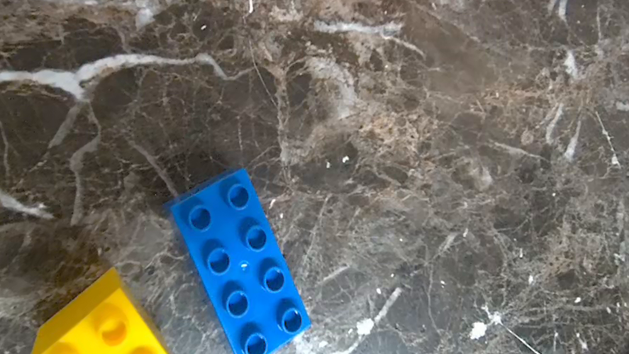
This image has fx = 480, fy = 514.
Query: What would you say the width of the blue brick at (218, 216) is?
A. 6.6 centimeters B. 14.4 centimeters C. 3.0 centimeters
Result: C
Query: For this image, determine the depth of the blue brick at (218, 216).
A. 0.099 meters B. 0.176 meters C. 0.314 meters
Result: B
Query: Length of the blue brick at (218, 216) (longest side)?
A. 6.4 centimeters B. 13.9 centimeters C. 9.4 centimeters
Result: A
